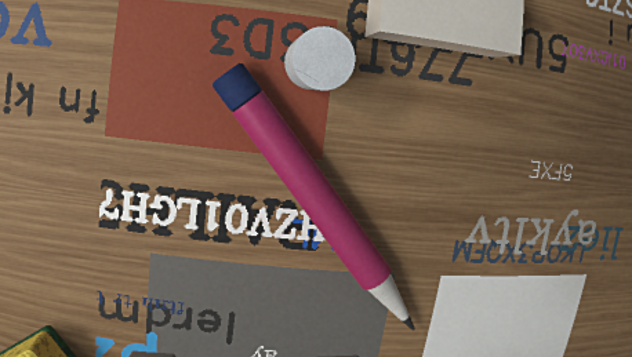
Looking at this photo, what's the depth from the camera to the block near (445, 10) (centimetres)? ~19.5 centimeters.
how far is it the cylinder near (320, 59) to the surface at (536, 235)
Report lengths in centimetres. ~14.8 centimeters.
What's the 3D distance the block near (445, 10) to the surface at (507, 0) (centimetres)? ~3.1 centimeters.
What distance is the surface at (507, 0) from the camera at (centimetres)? ~19.8 centimeters.
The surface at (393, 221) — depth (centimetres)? ~23.3 centimeters.
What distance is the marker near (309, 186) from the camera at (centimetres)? ~20.8 centimeters.
